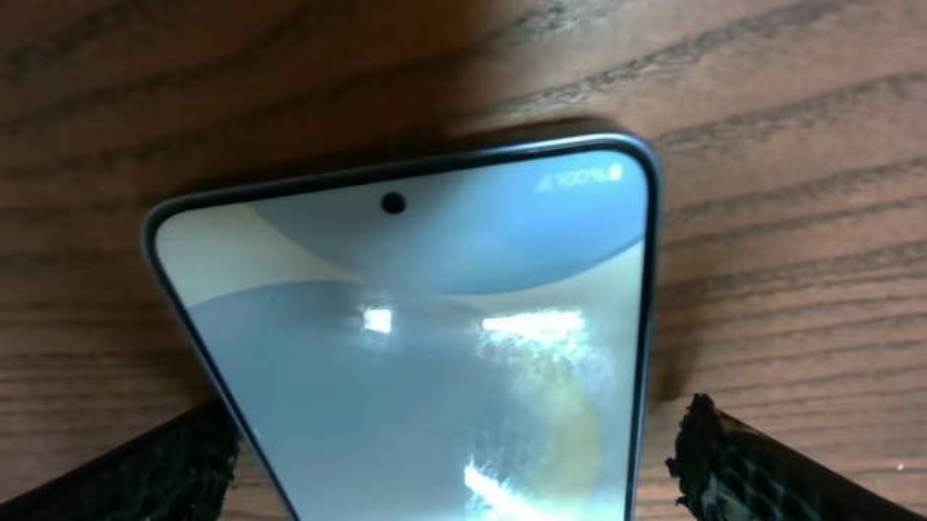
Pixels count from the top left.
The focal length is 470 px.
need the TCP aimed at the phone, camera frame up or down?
up

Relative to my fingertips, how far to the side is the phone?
0.7 centimeters to the left

